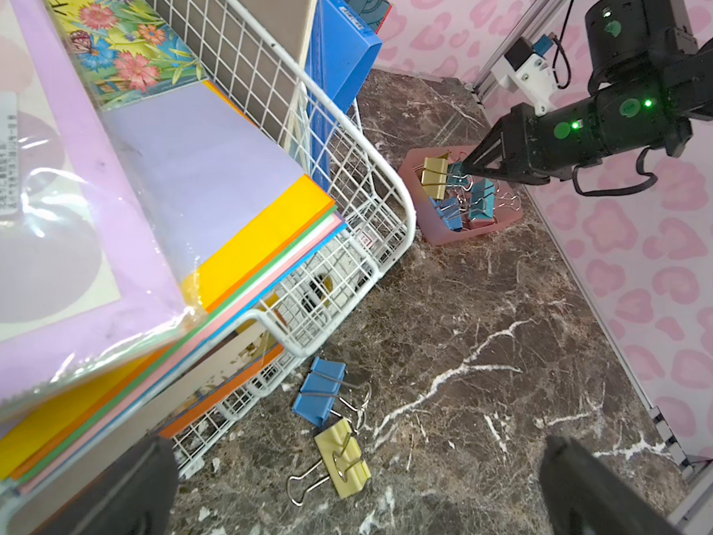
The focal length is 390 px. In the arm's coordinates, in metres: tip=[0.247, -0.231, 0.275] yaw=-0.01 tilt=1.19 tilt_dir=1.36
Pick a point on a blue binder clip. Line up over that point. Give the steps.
Blue binder clip: pixel (318, 397)
Going straight down, the gripper lands at: (197, 529)
Offset right in the image ≈ 0.077 m
Offset up in the image ≈ 0.091 m
Image right, in the arm's axes = (cos(yaw), sin(yaw)) = (cos(-0.01), sin(-0.01)) = (1.000, -0.010)
Image up, in the arm's axes = (-sin(yaw), cos(yaw)) = (0.010, 1.000)
Move = offset right * image right + offset up * image up = 0.077 * (1.000, -0.010) + 0.091 * (0.010, 1.000) = (0.078, 0.090) m
New position = tip + move = (0.247, -0.231) + (0.078, 0.090) = (0.325, -0.141) m
Length of the move = sqrt(0.078^2 + 0.090^2) = 0.119 m
Lined up to begin with (within 0.02 m)? 0.119 >= 0.02, so no
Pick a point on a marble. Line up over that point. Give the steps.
Marble: pixel (474, 343)
Going straight down, the gripper lands at: (197, 529)
Offset right in the image ≈ 0.279 m
Offset up in the image ≈ 0.181 m
Image right, in the arm's axes = (cos(yaw), sin(yaw)) = (cos(-0.01), sin(-0.01)) = (1.000, -0.010)
Image up, in the arm's axes = (-sin(yaw), cos(yaw)) = (0.010, 1.000)
Move = offset right * image right + offset up * image up = 0.279 * (1.000, -0.010) + 0.181 * (0.010, 1.000) = (0.281, 0.178) m
New position = tip + move = (0.247, -0.231) + (0.281, 0.178) = (0.528, -0.053) m
Length of the move = sqrt(0.281^2 + 0.178^2) = 0.333 m
Lined up to begin with (within 0.02 m)? 0.333 >= 0.02, so no
